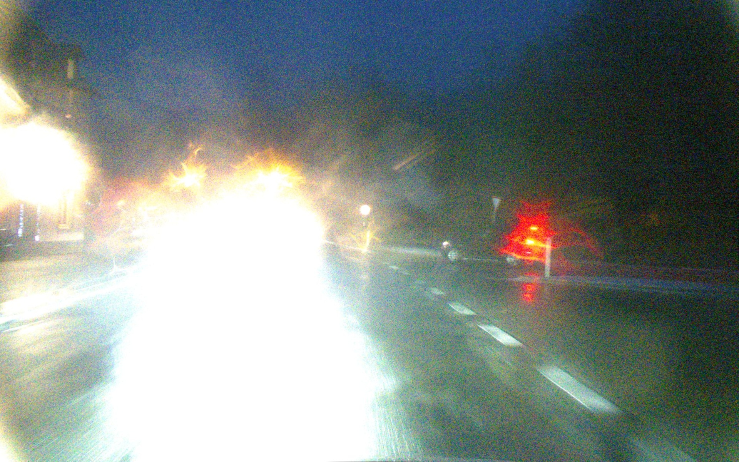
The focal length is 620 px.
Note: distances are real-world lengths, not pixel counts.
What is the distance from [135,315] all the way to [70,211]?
97.3 ft

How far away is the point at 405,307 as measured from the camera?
39.1 feet

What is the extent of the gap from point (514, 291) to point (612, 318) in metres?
4.45

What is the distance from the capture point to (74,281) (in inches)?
690

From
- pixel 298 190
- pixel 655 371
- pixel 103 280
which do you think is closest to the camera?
pixel 655 371

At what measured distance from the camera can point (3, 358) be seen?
7527mm

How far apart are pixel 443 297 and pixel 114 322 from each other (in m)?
6.85

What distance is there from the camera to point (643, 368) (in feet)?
22.9

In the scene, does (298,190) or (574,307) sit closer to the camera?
(574,307)

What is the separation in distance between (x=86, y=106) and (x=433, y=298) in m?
31.9

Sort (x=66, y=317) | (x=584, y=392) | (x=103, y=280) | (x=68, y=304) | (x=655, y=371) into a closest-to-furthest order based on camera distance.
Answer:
(x=584, y=392)
(x=655, y=371)
(x=66, y=317)
(x=68, y=304)
(x=103, y=280)

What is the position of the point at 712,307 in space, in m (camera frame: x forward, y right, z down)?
(13.30, 7.21, 1.63)

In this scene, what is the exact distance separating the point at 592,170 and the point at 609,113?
12.1 ft

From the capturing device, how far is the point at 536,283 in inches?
737

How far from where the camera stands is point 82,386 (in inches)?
238

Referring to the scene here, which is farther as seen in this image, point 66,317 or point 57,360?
point 66,317

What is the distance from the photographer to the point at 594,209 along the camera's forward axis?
34.4 m

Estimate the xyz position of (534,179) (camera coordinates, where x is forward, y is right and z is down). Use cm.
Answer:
(3409, 872, -249)

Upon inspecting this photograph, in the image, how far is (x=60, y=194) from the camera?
118 feet

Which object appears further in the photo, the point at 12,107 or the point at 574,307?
the point at 12,107

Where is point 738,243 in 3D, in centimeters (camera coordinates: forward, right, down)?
(2400, 1400, 58)

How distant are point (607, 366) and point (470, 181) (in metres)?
24.5

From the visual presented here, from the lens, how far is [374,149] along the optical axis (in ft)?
146
